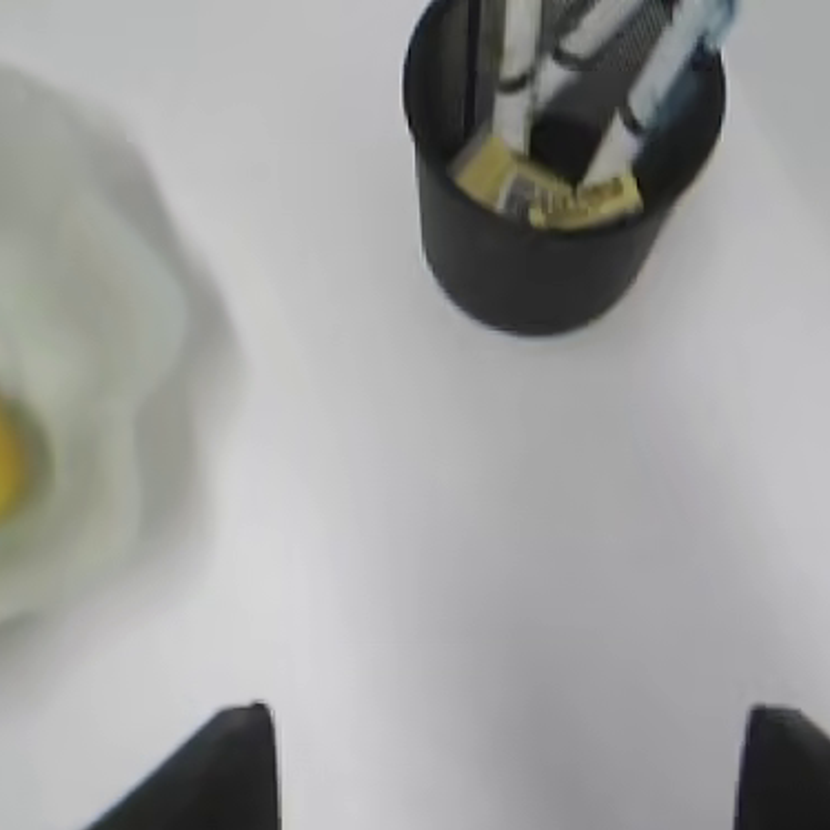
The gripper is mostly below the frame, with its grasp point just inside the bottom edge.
I need to move sideways to line up with the eraser seen at <549, 198>, and the move is 13 millimeters to the right.
The along-axis distance from the fingertips to the eraser seen at <549, 198> works out to 191 millimeters.
